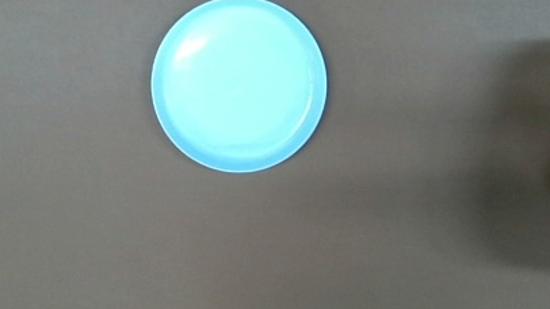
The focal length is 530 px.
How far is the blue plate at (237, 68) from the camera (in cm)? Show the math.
Actual span ≈ 18.5 cm
Opposite edges: (152, 84), (325, 84)
Span in pixels = 325 - 152 = 173 px
Depth = focal length * actual span / span in pixels = 530 * 18.5 / 173 = 56.7 cm
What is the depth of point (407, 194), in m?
0.59
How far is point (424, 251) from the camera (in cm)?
59.9
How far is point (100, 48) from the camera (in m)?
0.57
